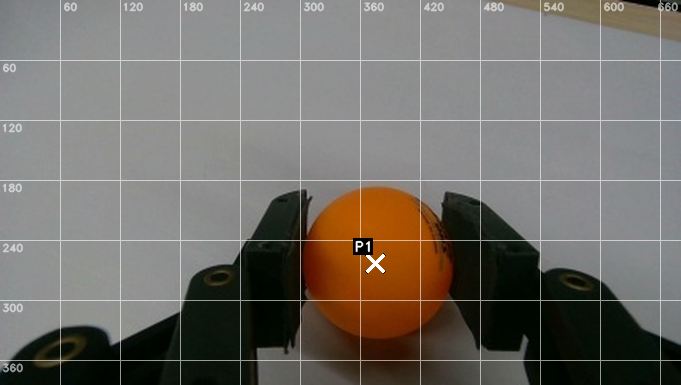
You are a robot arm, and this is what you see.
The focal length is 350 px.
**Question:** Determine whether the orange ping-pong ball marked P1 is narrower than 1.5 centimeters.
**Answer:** No.

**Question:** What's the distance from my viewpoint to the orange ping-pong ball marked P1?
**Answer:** 7.1 centimeters.

